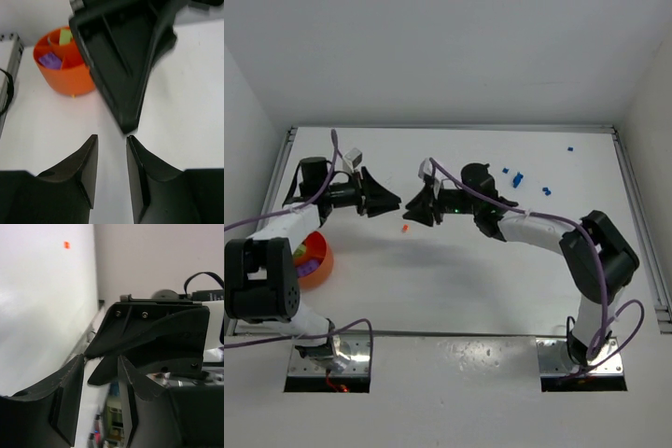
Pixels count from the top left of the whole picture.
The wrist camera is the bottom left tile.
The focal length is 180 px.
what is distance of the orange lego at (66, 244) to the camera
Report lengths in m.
about 0.499 m

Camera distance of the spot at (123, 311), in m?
about 0.203 m

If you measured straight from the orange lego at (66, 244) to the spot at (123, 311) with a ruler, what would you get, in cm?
about 39.6 cm

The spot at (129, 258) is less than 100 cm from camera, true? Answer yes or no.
yes

